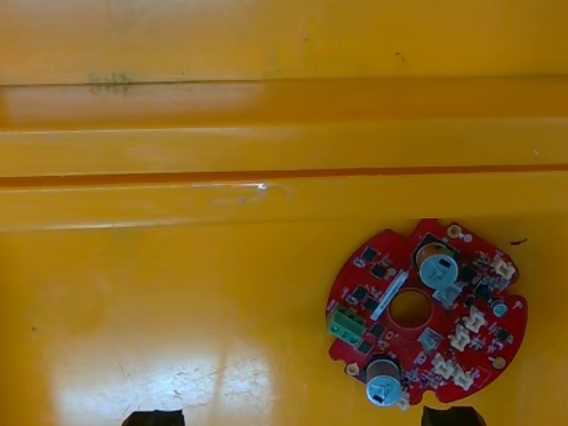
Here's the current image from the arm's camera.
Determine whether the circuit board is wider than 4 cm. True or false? true
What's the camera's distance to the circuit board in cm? The circuit board sits about 24.2 cm away.
